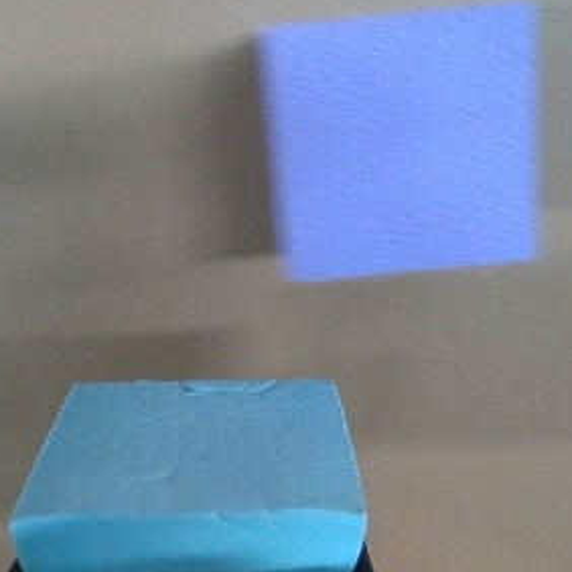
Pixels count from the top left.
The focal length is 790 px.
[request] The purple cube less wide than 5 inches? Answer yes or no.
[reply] yes
